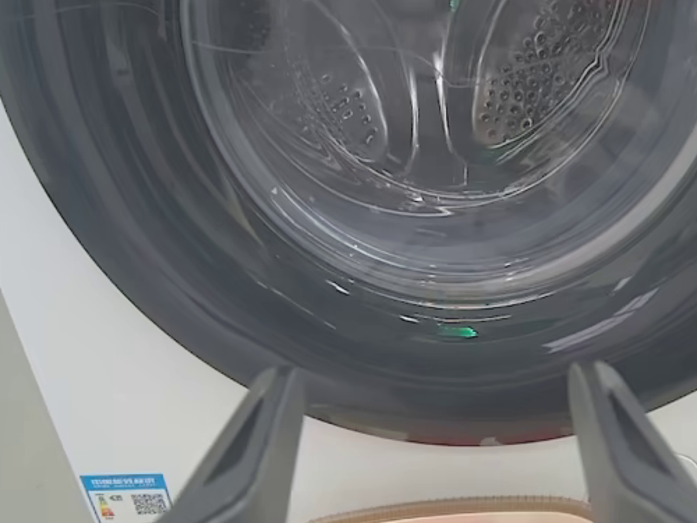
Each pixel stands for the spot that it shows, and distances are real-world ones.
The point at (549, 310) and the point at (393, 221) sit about 4.6 inches from each other.
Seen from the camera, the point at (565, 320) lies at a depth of 16.8 inches.
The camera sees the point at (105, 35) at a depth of 15.3 inches.
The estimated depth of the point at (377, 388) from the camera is 17.7 inches.
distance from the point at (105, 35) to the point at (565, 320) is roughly 12.4 inches
